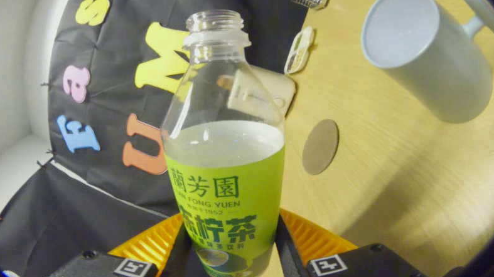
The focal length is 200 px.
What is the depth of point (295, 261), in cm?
7.1
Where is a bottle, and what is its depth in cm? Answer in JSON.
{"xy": [223, 122], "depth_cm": 8.2}
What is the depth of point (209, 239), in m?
0.093
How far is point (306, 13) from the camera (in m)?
0.636
